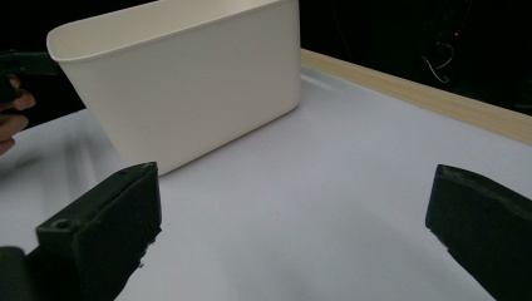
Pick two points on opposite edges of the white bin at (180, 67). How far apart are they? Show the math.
Actual size ≈ 23.2 cm
Edge pixels: (85, 106), (298, 52)
Apparent size = √((298 - 85)² + (106 - 52)²) = 220 px
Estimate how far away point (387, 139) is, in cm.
30.5
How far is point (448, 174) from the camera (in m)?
0.067
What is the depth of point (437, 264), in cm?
19.3
